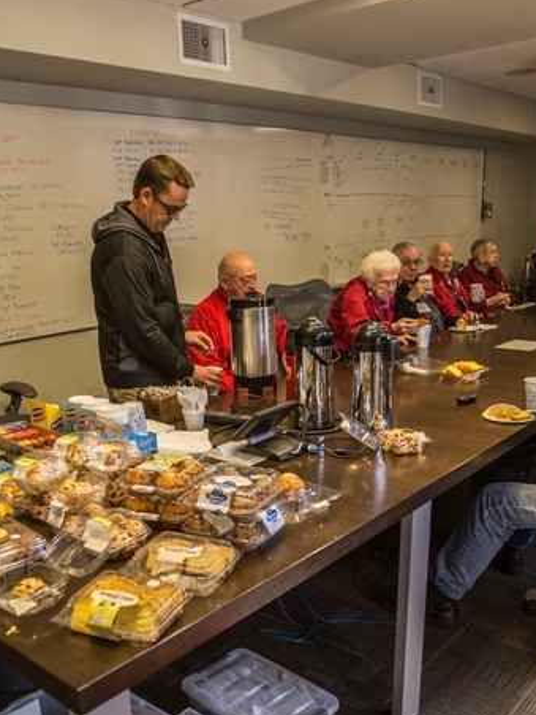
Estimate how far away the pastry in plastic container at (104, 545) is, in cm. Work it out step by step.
Opposite edges: (51, 564), (133, 515)
True span ≈ 18.9 cm
Span in the image = sqrt((133 - 51)^2 + (564 - 515)^2) = 96 px
Focal length ≈ 690 px
Depth = focal length * true span / span in the image = 690 * 18.9 / 96 = 135.8 cm
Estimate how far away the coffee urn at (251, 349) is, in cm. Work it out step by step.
Opposite edges: (253, 293), (258, 392)
True span ≈ 33.6 cm
Span in the image = sqrt((258 - 253)^2 + (392 - 293)^2) = 99 px
Depth = focal length * true span / span in the image = 690 * 33.6 / 99 = 234.2 cm
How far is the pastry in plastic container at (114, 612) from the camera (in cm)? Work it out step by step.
Opposite edges: (57, 621), (187, 596)
True span ≈ 21.8 cm
Span in the image = sqrt((187 - 57)^2 + (621 - 596)^2) = 132 px
Depth = focal length * true span / span in the image = 690 * 21.8 / 132 = 114.0 cm
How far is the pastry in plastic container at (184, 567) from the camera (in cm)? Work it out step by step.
Opposite edges: (143, 546), (228, 575)
True span ≈ 16.8 cm
Span in the image = sqrt((228 - 143)^2 + (575 - 546)^2) = 90 px
Depth = focal length * true span / span in the image = 690 * 16.8 / 90 = 128.8 cm
